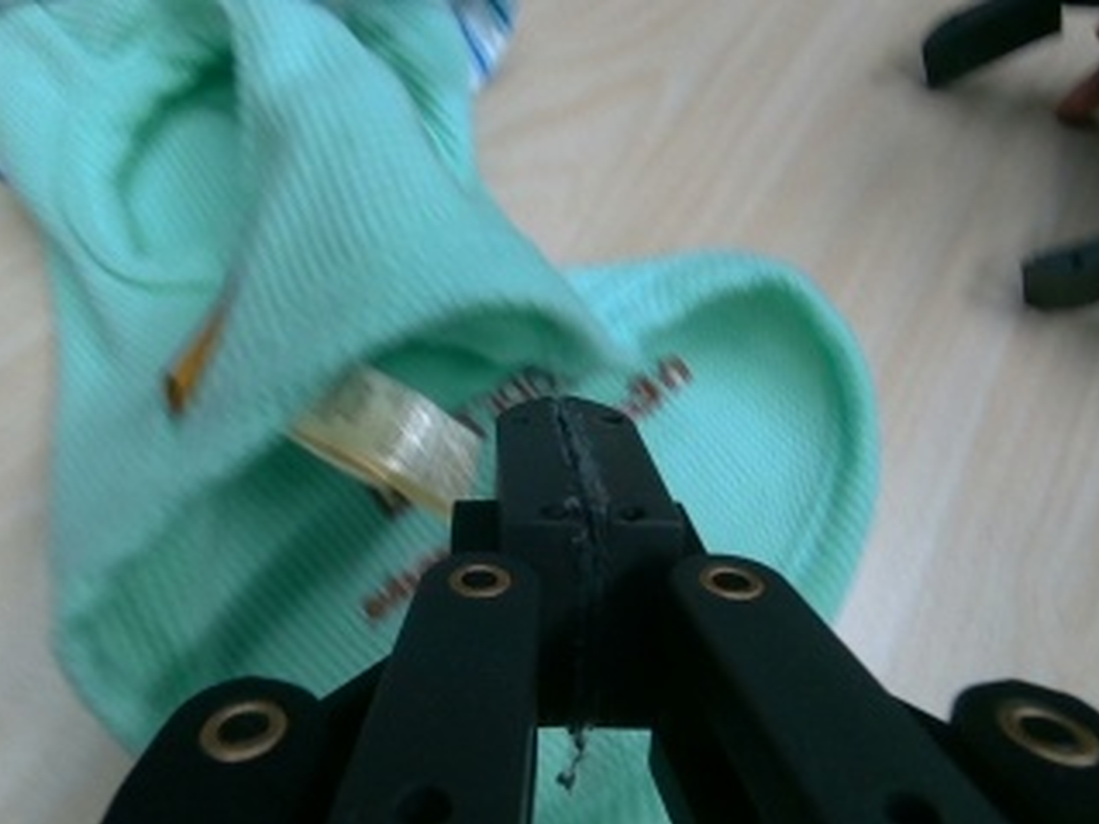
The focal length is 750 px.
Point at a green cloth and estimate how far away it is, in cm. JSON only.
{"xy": [180, 105], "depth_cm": 19.1}
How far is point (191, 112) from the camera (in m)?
0.19
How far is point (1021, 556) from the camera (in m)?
0.18
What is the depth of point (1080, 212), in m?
0.24
